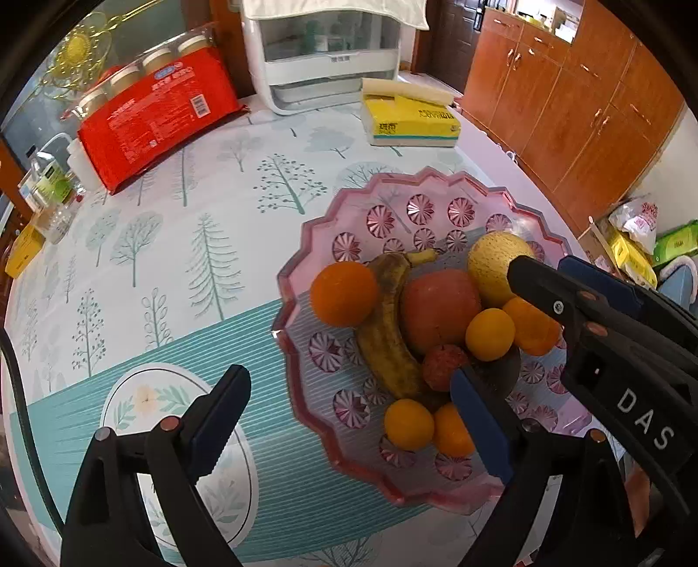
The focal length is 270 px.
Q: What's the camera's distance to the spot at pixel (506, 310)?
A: Approx. 0.167 m
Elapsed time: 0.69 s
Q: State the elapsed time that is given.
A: The elapsed time is 0.69 s.
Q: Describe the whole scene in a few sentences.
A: A scalloped pink glass plate holding a banana and various round fruits sits on a table covered with a tree-patterned cloth. A red package, a yellow package and a white container stand toward the back of the table, with brown wooden cabinets beyond. Dark gripper parts reach into the view from the bottom and right.
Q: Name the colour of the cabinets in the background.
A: The cabinets are reddish brown.
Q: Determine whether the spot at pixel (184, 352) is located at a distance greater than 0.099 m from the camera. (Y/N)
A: Y
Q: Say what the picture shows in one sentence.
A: The picture shows a gripper above a table with a plate of assorted fruit on a patterned tablecloth.
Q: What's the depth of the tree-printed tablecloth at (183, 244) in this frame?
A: Approx. 0.271 m
